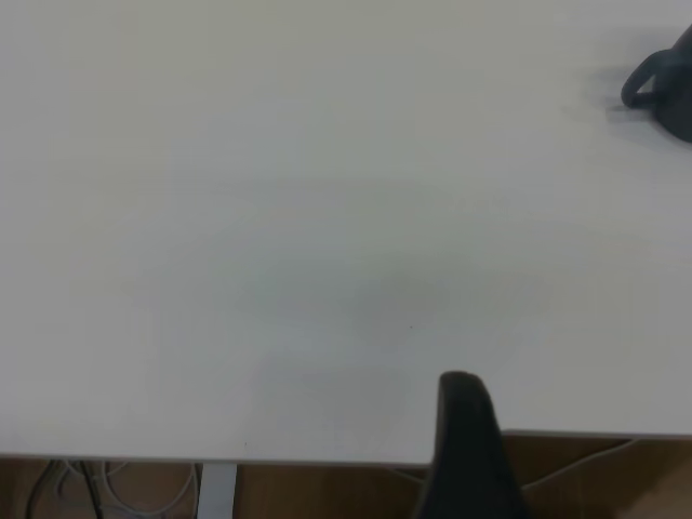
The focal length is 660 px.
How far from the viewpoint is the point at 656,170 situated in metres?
0.56

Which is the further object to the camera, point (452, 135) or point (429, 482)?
point (452, 135)

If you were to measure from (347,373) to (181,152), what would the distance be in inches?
9.23

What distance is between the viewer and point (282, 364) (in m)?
0.48

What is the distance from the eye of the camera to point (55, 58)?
1.948 ft

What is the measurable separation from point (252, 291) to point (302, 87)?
19.7cm

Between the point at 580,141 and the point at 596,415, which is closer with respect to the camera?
the point at 596,415

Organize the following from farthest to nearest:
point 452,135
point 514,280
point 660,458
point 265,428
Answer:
point 660,458 > point 452,135 > point 514,280 > point 265,428

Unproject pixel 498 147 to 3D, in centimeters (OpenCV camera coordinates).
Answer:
(12.3, -10.2, 56.1)

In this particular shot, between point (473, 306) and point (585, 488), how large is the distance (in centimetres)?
93.3

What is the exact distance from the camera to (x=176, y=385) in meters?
0.47

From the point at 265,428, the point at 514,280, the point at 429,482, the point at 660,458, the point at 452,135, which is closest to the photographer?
the point at 429,482

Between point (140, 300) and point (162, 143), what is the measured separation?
14.1 centimetres

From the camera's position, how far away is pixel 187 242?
52.0 centimetres

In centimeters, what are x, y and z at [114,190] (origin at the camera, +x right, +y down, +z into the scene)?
(-19.3, -6.2, 53.9)

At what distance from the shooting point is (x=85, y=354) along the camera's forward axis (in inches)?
19.05

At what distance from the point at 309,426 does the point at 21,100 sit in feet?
1.24

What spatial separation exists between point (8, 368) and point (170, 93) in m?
0.26

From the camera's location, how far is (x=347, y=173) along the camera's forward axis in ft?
1.80

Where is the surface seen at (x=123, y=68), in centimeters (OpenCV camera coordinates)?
(-20.2, -17.6, 59.0)

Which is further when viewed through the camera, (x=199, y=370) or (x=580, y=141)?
(x=580, y=141)

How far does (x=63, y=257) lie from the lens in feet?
1.69

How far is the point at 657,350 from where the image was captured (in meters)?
0.49
